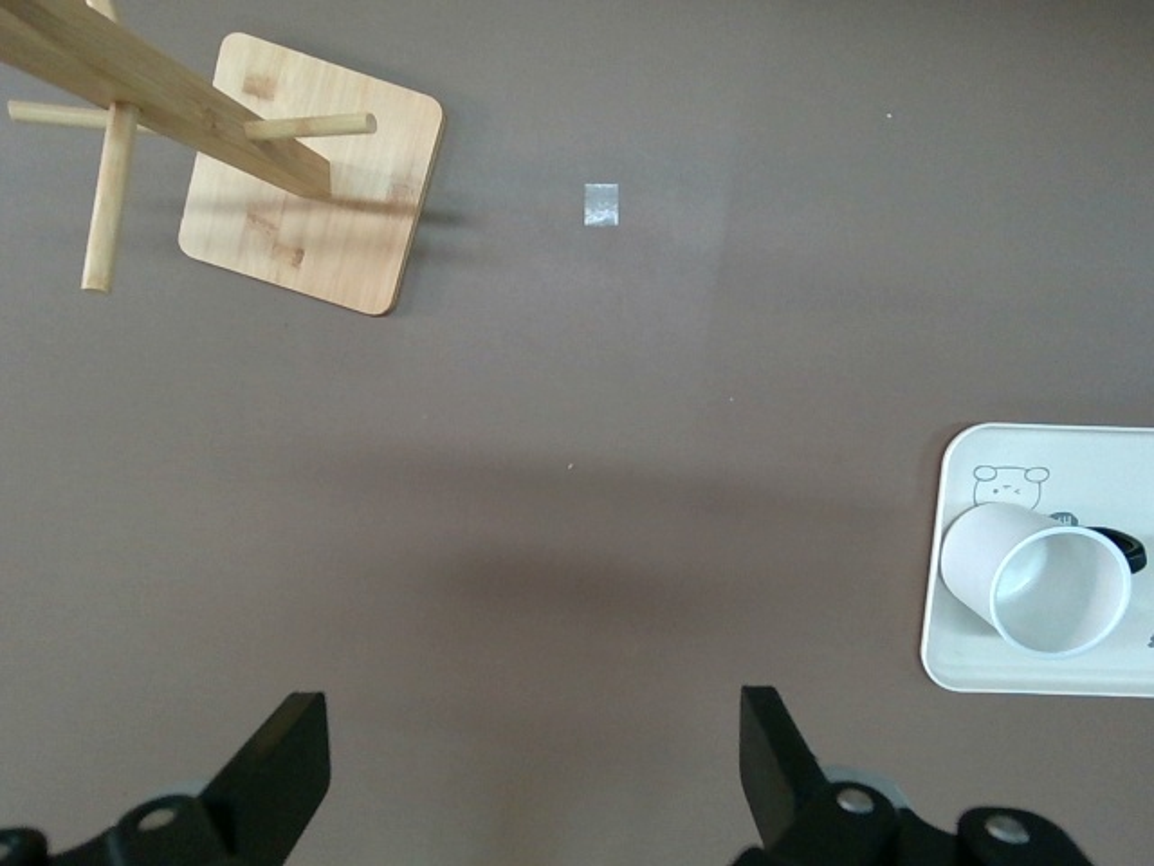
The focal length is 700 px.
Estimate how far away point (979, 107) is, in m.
0.495
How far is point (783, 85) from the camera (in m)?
0.493
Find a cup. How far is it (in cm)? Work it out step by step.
Position in the image: (1048, 581)
Edge pixels: (1013, 644), (1052, 518)
Size in the image = √((1052 - 1013)² + (644 - 518)²) = 132 px
Real size ≈ 9.3 cm
Depth = focal length · real size / size in the image = 700 · 9.3 / 132 = 49.3 cm
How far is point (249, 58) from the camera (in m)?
0.480
